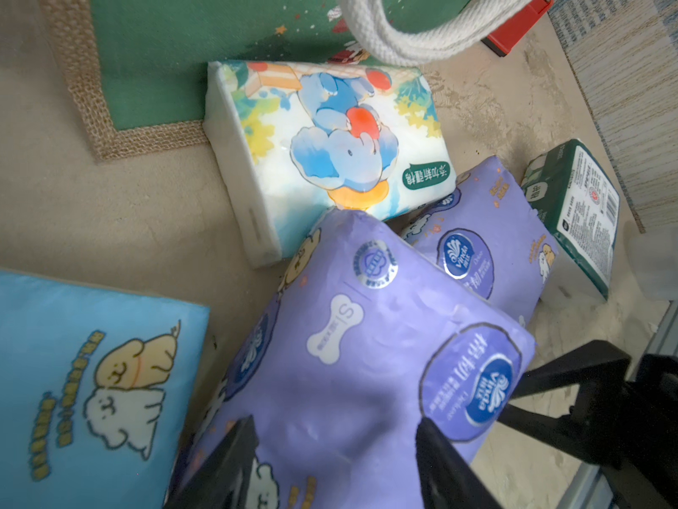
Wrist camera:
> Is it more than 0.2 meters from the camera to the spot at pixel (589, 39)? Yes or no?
yes
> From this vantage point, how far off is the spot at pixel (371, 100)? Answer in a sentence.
That's 0.157 meters.
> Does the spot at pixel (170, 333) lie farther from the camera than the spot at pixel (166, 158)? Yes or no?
no
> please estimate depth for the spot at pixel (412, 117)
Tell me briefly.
Roughly 0.169 meters from the viewpoint.
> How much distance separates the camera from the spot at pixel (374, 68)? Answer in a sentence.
The depth is 0.162 meters.
